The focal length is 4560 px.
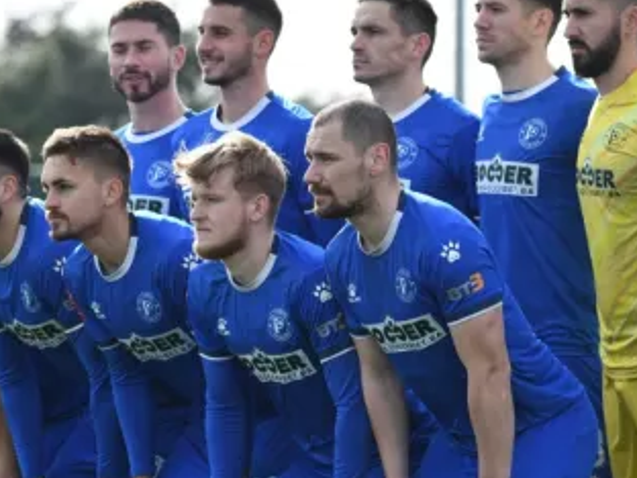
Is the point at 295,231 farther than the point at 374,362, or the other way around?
the point at 295,231

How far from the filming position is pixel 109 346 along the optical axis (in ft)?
59.1

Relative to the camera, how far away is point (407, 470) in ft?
53.3

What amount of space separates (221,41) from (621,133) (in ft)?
8.92

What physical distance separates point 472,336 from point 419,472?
102cm

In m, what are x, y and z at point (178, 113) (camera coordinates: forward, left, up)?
(20.60, 0.63, 0.57)

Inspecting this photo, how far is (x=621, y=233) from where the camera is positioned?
17.7 metres

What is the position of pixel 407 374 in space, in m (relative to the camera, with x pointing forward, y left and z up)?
(16.11, -0.31, -0.48)

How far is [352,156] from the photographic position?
15.6 metres

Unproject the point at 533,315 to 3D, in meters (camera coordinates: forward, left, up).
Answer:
(18.20, -0.86, -0.31)

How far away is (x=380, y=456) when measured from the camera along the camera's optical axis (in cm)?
1643

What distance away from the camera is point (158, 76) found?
20.3 m

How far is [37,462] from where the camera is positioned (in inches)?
738

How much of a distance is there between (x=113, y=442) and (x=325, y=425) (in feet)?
4.10

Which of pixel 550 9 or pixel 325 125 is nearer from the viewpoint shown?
pixel 325 125

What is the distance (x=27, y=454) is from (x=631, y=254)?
9.01ft

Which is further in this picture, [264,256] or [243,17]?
[243,17]

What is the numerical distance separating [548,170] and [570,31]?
57cm

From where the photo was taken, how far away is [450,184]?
62.4ft

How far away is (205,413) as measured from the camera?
17635mm

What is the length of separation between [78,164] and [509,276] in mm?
1828
